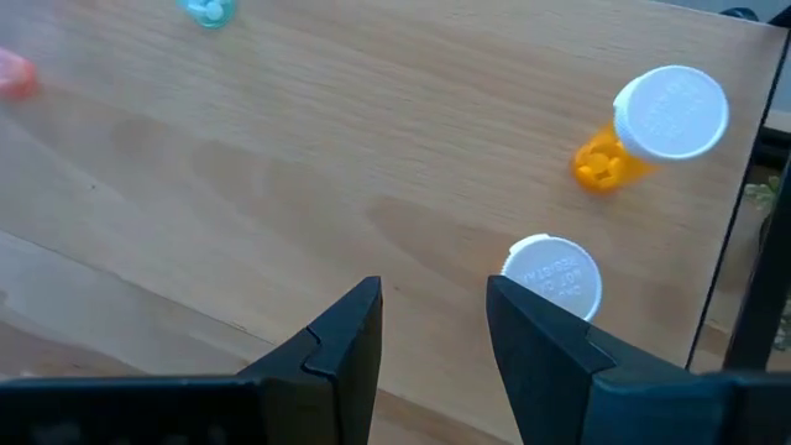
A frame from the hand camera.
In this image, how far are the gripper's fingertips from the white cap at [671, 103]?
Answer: ~8.1 cm.
